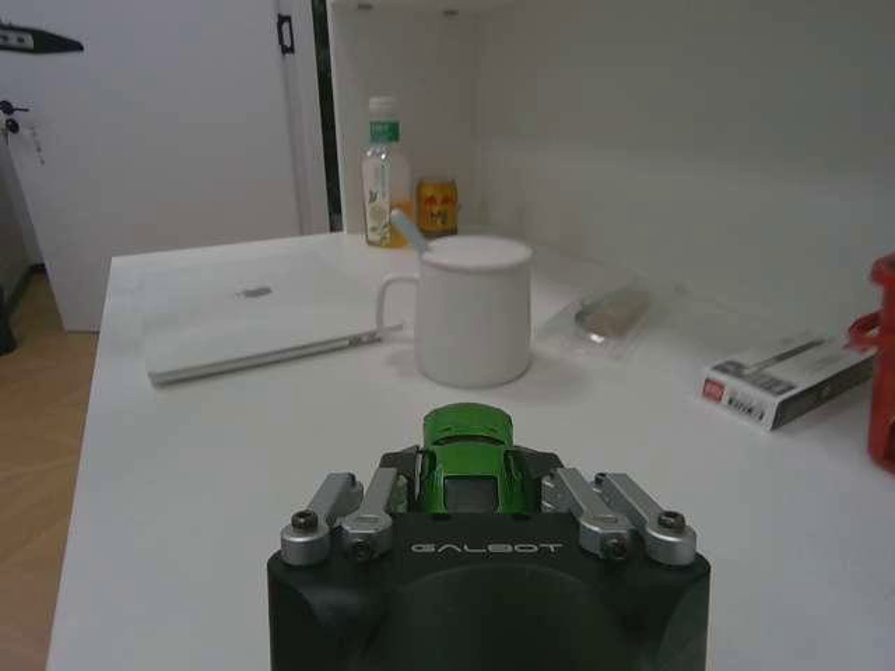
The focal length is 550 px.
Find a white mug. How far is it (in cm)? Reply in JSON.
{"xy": [473, 311], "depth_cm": 39.1}
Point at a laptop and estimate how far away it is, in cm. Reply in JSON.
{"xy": [252, 319], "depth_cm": 51.1}
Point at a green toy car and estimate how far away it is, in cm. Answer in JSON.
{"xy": [473, 457], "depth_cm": 19.8}
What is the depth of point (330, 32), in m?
0.782
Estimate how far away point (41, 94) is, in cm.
202.0
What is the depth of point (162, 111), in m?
2.077
